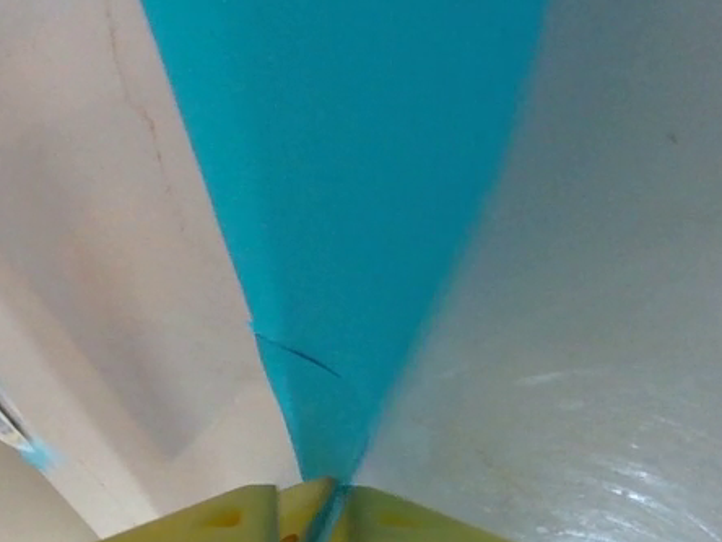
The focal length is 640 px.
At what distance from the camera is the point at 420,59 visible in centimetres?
10.0

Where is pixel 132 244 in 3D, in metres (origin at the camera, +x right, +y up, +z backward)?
(-0.072, 0.008, -0.195)

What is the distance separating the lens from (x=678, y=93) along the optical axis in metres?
0.08

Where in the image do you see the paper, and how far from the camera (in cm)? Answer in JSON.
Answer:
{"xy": [355, 109], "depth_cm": 11.3}

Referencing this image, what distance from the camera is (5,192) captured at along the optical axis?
0.761ft

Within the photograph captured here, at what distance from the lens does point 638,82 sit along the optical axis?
0.279 feet

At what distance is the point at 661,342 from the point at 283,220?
7.9cm

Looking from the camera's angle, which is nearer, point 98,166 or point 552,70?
point 552,70

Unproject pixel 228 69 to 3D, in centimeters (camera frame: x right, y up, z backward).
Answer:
(-2.6, 4.0, -12.5)

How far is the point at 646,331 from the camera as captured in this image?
107 mm

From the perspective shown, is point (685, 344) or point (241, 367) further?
point (241, 367)

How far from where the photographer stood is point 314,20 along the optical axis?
0.351 feet

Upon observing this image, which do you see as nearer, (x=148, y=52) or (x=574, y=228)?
(x=574, y=228)

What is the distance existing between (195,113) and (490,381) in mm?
86

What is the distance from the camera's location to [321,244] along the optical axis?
14.2 cm

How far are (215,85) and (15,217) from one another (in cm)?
15.3

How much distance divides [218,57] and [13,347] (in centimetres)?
31.6

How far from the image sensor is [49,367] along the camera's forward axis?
1.126 ft
